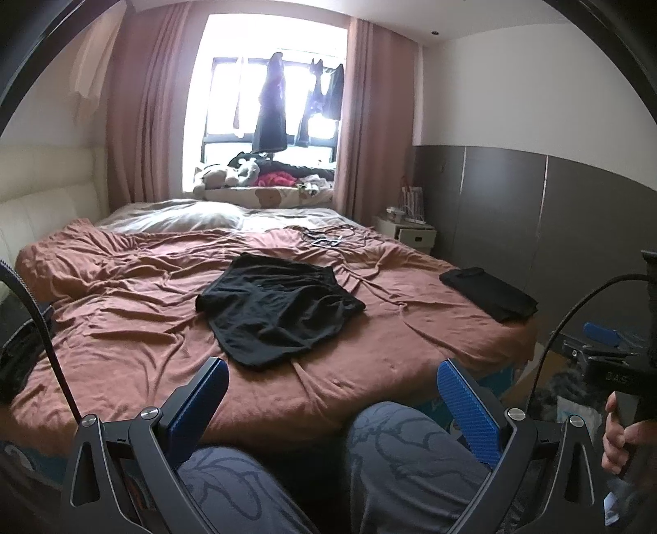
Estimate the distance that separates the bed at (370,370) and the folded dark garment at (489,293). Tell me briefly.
approx 49.5 cm
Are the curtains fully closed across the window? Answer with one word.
No
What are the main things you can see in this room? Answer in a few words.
Bed, dark clothes, curtains, window, nightstand
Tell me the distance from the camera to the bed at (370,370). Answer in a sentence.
It's roughly 38.3 cm from the lens.
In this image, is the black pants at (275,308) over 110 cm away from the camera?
Nope.
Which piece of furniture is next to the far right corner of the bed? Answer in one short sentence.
A small white nightstand is next to the bed.
